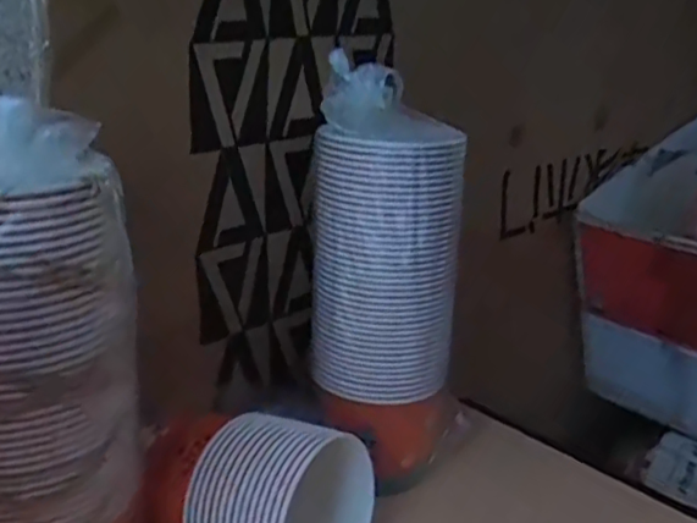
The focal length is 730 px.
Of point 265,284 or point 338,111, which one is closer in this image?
point 338,111

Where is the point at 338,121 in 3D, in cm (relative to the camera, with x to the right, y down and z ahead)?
(-1.0, -14.9, 78.0)

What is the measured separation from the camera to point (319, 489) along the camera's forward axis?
2.405 ft

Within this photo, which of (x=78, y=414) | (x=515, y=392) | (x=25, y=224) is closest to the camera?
(x=25, y=224)

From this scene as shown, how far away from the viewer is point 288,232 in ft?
2.908

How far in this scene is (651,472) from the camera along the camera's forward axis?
4.420 ft

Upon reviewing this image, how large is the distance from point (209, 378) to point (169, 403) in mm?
57

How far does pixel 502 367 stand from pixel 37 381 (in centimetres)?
113.4

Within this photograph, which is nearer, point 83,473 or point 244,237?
point 83,473

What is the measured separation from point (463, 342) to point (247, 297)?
0.775 m

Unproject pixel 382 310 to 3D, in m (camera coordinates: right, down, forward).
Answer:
(0.039, 0.057, 0.843)

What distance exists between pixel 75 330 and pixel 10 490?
13.3 cm

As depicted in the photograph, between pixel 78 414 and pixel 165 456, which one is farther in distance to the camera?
pixel 165 456

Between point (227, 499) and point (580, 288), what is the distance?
884 mm

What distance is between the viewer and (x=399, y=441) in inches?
34.70

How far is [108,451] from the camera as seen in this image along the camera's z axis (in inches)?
23.29

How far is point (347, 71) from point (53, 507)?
0.470 metres

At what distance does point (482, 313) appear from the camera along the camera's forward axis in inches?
57.30

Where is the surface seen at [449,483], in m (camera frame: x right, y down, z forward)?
(0.113, 0.247, 0.817)

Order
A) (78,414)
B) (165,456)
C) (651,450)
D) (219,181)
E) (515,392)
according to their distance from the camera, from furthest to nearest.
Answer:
1. (515,392)
2. (651,450)
3. (219,181)
4. (165,456)
5. (78,414)

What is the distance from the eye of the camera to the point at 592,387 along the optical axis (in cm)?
152.1

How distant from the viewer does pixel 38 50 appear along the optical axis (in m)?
0.620

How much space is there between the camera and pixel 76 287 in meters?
0.536
